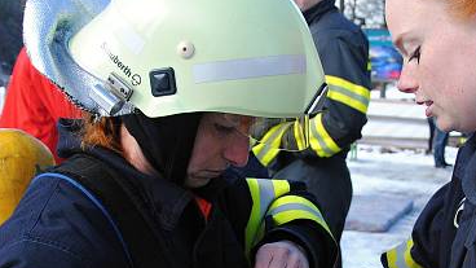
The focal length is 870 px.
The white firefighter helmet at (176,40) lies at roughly 119.9 cm from the camera.
